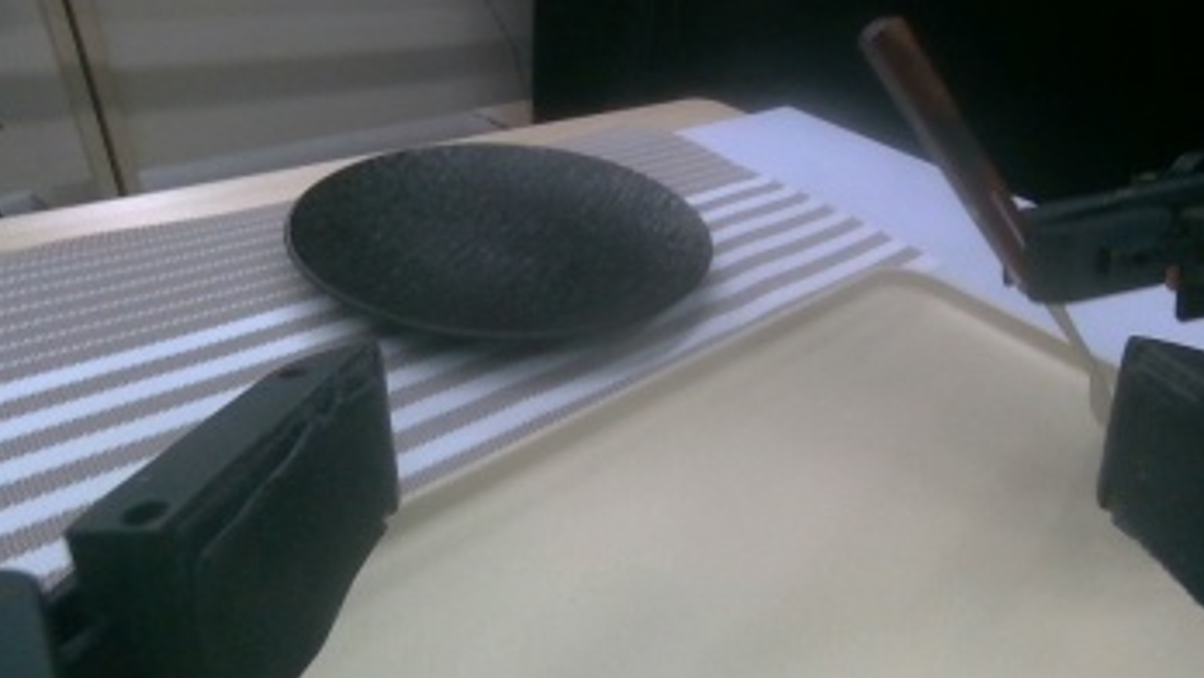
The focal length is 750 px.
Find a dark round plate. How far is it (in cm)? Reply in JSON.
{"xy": [510, 243], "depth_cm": 39.7}
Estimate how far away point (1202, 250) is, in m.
0.212
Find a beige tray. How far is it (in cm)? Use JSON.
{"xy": [800, 548], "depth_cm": 25.8}
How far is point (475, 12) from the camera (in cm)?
165.2
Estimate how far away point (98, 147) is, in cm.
126.6
